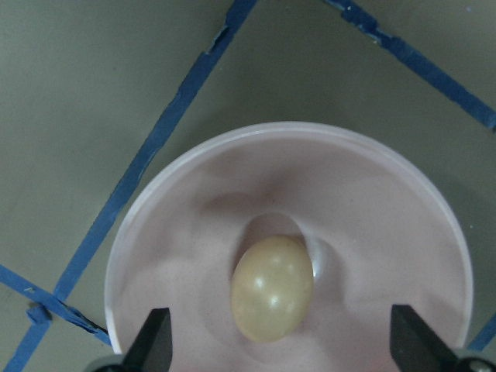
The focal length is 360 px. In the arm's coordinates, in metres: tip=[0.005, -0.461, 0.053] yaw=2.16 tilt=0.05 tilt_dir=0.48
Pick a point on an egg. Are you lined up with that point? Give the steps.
Egg: at (273, 277)
Where the gripper would land: (275, 296)
Error right in the image ≈ -0.001 m
Error up in the image ≈ 0.009 m
Image right, in the arm's axes = (cos(yaw), sin(yaw)) = (cos(2.16), sin(2.16)) = (-0.556, 0.831)
Image up, in the arm's axes = (-sin(yaw), cos(yaw)) = (-0.831, -0.556)
Move = error right × image right + error up × image up = -0.001 × (-0.556, 0.831) + 0.009 × (-0.831, -0.556) = (-0.007, -0.006) m
Goal = tip + move = (0.005, -0.461) + (-0.007, -0.006) = (-0.002, -0.467) m
Distance to move = √((-0.007)² + (-0.006)²) = 0.009 m
Lined up (within 0.02 m)? 0.009 < 0.02, so yes
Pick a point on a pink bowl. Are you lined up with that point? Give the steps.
Pink bowl: at (381, 234)
Where the gripper would land: (275, 296)
Error right in the image ≈ 0.054 m
Error up in the image ≈ 0.030 m
Image right, in the arm's axes = (cos(yaw), sin(yaw)) = (cos(2.16), sin(2.16)) = (-0.556, 0.831)
Image up, in the arm's axes = (-sin(yaw), cos(yaw)) = (-0.831, -0.556)
Move = error right × image right + error up × image up = 0.054 × (-0.556, 0.831) + 0.030 × (-0.831, -0.556) = (-0.055, 0.028) m
Goal = tip + move = (0.005, -0.461) + (-0.055, 0.028) = (-0.050, -0.433) m
Distance to move = √((-0.055)² + 0.028²) = 0.062 m
Lined up (within 0.02 m)? 0.062 ≥ 0.02, so no
